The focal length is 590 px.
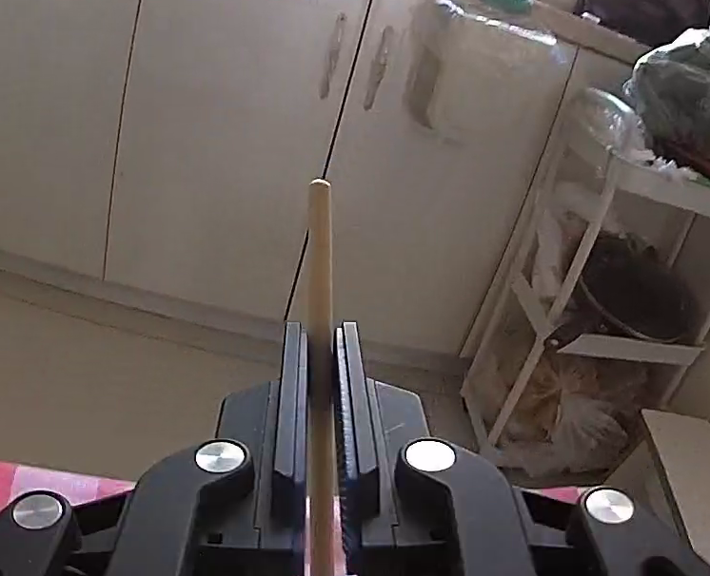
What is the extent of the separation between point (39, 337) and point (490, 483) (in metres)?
1.101

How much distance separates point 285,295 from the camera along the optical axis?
111.6 centimetres

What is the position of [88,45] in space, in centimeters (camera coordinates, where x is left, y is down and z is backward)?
(44.3, -39.5, -84.1)

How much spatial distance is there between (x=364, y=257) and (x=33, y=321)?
0.655m

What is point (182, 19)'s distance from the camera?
0.833m

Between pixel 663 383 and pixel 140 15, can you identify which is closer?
pixel 140 15

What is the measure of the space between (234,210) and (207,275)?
150 mm

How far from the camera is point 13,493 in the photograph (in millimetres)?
306

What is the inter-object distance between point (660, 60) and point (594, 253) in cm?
37.8

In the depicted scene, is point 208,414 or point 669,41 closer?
point 208,414

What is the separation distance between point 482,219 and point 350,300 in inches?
11.50

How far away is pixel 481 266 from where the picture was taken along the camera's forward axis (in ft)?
3.593

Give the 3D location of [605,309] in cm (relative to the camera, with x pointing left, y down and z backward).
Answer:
(-42.9, 4.8, -94.3)

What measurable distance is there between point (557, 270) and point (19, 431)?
2.943ft

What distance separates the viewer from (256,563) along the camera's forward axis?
0.230 ft

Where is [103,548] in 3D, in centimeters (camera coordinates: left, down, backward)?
(3.1, 3.5, -6.5)

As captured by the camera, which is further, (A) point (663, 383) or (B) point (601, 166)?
(A) point (663, 383)

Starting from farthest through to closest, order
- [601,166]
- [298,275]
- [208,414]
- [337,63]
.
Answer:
[298,275], [208,414], [337,63], [601,166]

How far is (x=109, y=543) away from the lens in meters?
0.066

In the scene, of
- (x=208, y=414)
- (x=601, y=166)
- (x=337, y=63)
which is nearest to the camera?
(x=601, y=166)

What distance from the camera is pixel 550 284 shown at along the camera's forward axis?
0.915 meters

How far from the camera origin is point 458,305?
114.2 cm

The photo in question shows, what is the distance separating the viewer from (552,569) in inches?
2.75
